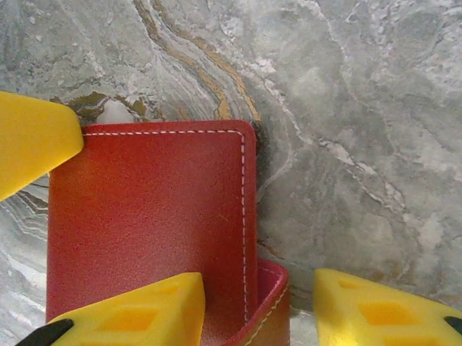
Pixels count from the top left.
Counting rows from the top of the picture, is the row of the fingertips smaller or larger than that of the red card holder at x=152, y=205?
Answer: larger
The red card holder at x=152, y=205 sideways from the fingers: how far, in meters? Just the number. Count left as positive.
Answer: 0.033
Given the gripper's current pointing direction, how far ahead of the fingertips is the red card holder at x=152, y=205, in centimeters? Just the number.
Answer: 1.4
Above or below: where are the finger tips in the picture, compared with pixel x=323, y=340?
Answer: above
